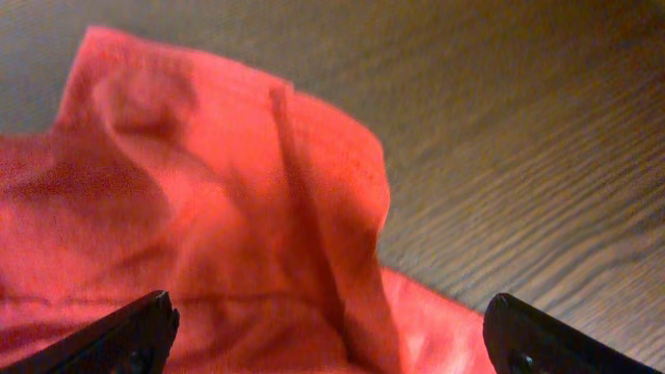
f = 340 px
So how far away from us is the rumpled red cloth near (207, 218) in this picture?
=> Approximately 151 millimeters
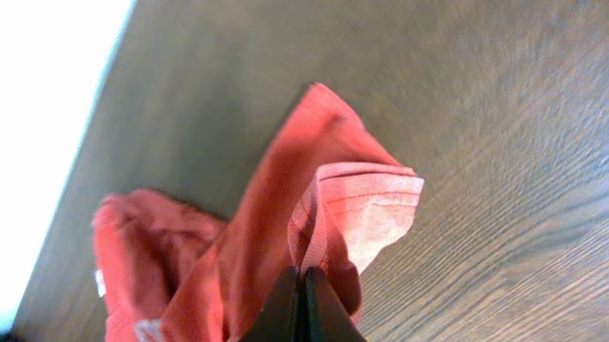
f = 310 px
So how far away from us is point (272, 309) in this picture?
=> Approximately 66 millimeters
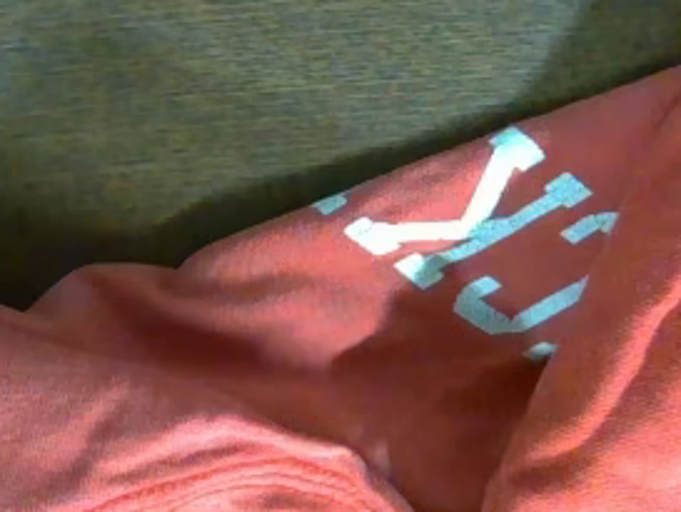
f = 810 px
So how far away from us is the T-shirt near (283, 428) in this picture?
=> Approximately 162 millimeters
